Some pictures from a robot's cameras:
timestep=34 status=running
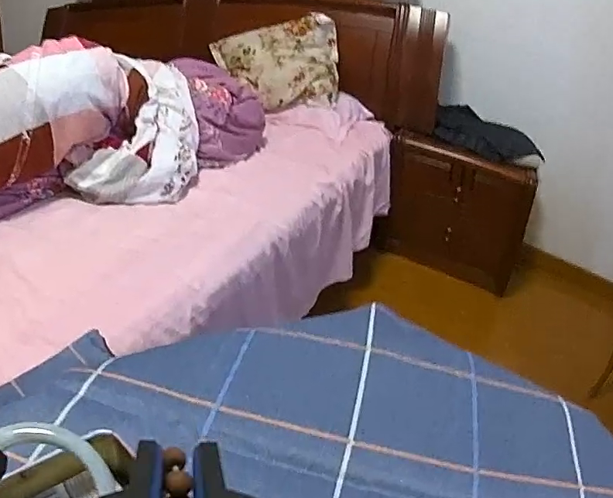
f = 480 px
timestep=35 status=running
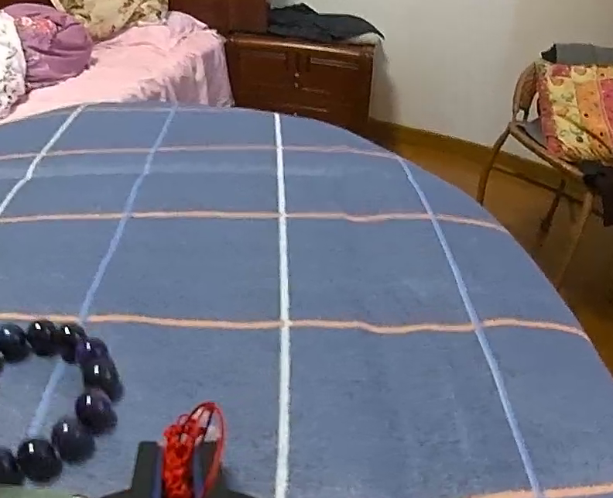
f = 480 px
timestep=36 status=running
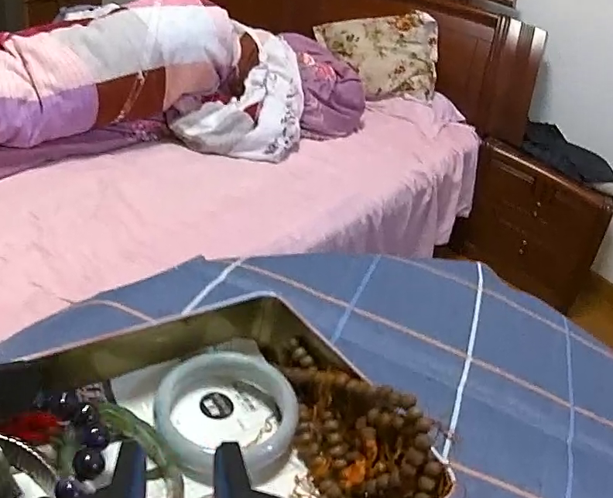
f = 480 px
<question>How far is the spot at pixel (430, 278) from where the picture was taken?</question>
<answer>approximately 37.9 centimetres</answer>
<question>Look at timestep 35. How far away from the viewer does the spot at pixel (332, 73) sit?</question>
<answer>approximately 161.0 centimetres</answer>
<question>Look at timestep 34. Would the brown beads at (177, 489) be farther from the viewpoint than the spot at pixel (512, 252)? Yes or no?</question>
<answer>no</answer>
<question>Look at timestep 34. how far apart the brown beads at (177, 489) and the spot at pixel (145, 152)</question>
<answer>approximately 93.1 centimetres</answer>
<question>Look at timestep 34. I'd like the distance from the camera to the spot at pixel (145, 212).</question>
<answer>approximately 87.8 centimetres</answer>
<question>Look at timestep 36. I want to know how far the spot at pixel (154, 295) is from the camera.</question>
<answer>approximately 30.1 centimetres</answer>
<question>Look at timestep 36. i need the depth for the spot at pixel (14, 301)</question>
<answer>approximately 47.6 centimetres</answer>
